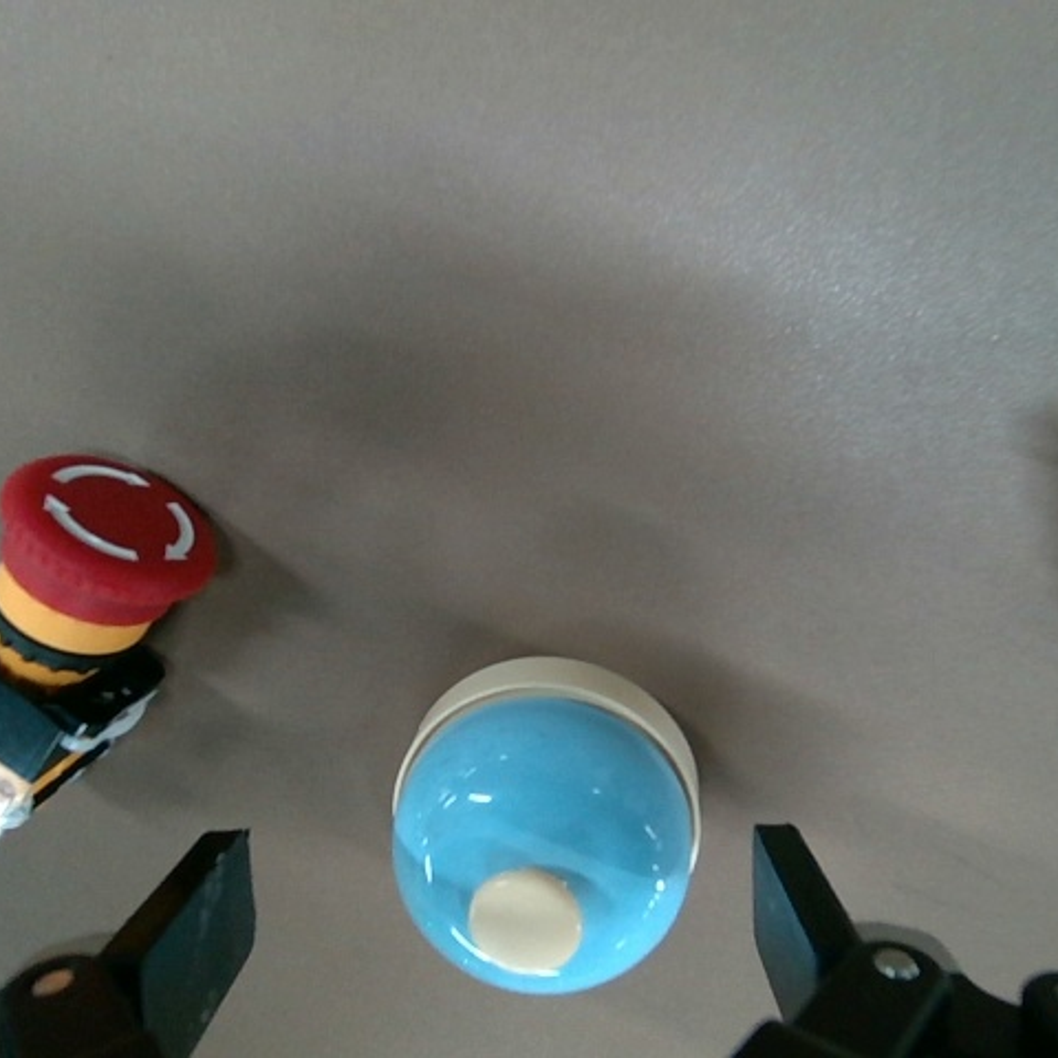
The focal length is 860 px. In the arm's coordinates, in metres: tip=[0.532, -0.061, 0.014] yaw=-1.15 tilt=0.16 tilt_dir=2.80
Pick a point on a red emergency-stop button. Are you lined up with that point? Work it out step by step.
Red emergency-stop button: at (104, 541)
Going straight down, the gripper lands at: (501, 843)
Offset right in the image ≈ -0.068 m
Offset up in the image ≈ 0.060 m
Image right, in the arm's axes = (cos(yaw), sin(yaw)) = (cos(-1.15), sin(-1.15)) = (0.408, -0.913)
Image up, in the arm's axes = (-sin(yaw), cos(yaw)) = (0.913, 0.408)
Move = offset right × image right + offset up × image up = -0.068 × (0.408, -0.913) + 0.060 × (0.913, 0.408) = (0.027, 0.087) m
Goal = tip + move = (0.532, -0.061) + (0.027, 0.087) = (0.559, 0.026) m
Length of the move = √(0.027² + 0.087²) = 0.091 m
Lined up (within 0.02 m)? 0.091 ≥ 0.02, so no
